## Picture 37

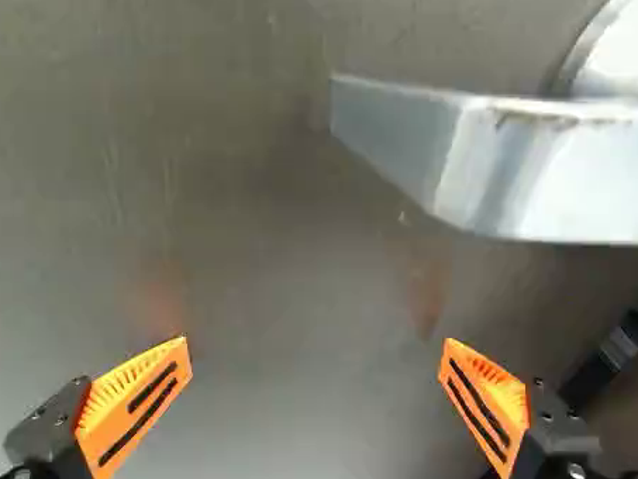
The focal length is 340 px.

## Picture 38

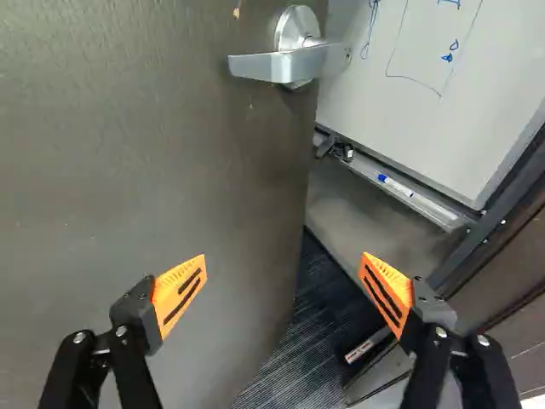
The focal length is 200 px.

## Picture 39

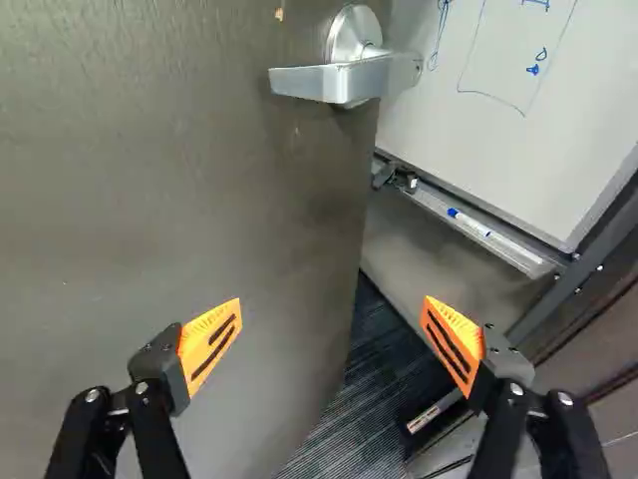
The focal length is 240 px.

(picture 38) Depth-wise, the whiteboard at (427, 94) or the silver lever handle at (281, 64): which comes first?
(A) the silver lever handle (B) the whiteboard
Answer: A
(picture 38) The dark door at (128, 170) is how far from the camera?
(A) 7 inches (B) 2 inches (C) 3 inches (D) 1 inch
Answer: A
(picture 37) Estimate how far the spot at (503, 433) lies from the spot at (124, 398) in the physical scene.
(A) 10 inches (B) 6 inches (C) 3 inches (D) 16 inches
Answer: B
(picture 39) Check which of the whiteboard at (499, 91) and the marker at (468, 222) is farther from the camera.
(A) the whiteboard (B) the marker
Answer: B
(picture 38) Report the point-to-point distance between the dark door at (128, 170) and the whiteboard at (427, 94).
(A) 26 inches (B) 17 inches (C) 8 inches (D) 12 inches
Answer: A
